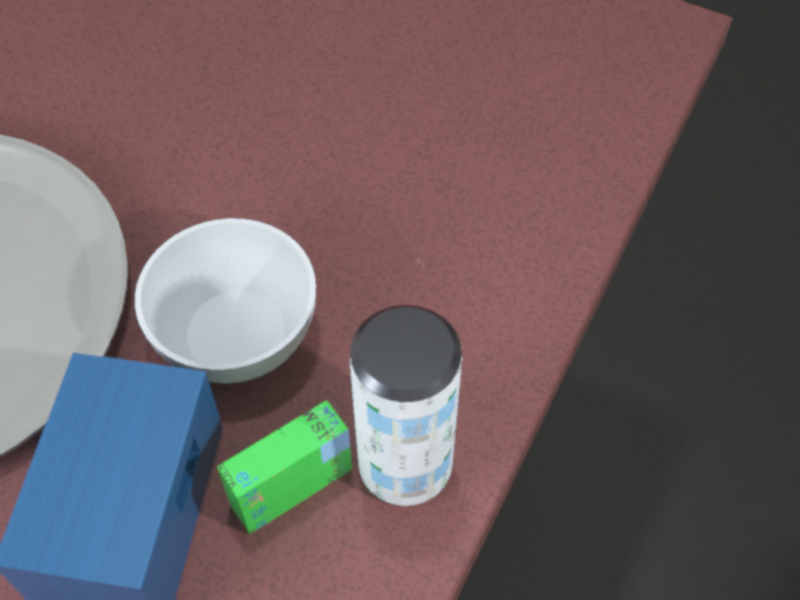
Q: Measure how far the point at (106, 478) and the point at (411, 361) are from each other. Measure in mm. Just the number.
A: 170
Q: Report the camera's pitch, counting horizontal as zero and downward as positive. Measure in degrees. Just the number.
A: 57
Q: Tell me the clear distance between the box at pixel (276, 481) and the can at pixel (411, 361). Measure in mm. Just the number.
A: 4
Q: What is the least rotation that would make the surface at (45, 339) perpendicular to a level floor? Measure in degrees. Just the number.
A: 90
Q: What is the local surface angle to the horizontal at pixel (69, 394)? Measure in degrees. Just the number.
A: 0
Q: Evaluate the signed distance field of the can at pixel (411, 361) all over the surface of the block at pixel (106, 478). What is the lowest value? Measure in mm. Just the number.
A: 83
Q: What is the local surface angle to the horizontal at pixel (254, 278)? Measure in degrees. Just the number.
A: 54
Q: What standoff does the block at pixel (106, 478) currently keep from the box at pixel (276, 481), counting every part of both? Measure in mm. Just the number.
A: 16
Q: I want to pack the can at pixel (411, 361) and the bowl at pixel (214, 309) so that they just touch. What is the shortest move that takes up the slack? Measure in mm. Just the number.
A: 58
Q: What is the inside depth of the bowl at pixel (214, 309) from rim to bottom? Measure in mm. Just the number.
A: 46
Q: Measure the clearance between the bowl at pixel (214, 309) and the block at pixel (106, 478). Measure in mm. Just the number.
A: 12
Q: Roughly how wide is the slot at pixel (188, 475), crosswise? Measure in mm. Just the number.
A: 21
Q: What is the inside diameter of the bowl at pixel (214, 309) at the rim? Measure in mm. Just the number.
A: 98
